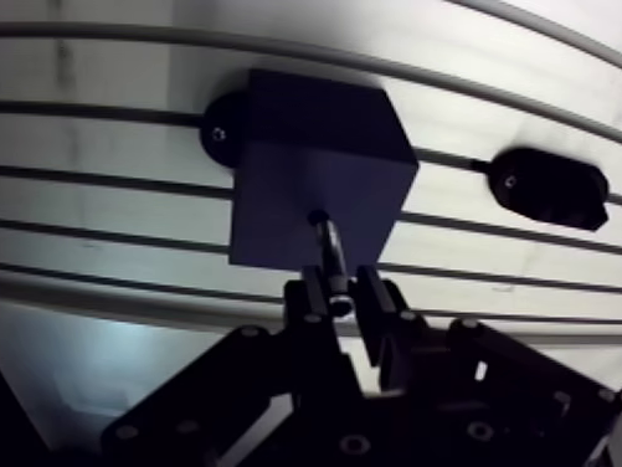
camera depth of point (x=510, y=271) (cm) = 37
point (x=147, y=160) observed depth (cm) = 27
farther from camera (point (x=251, y=191) vs the slotted aluminium table seen at (x=42, y=138)) = slotted aluminium table seen at (x=42, y=138)
estimated depth of point (x=487, y=170) (cm) = 30
distance from camera to the round mounting ear seen at (x=220, y=126) (cm) = 25
true distance the round mounting ear seen at (x=220, y=126) to the slotted aluminium table seen at (x=42, y=138) (cm) = 11
point (x=143, y=70) depth (cm) = 23
